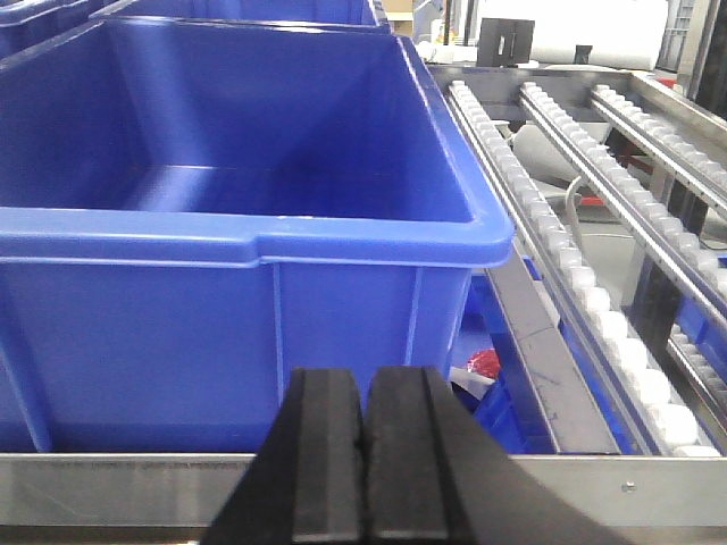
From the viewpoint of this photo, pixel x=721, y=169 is 80.4 centimeters away.
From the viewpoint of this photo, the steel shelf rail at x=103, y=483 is 32.5 centimeters away.
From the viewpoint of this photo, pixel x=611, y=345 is 45.5 centimeters away.
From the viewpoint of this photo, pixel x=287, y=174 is 70.6 centimeters away.
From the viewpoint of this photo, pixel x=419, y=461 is 8.4 centimeters away.
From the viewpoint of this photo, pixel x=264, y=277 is 26.7 centimeters away.
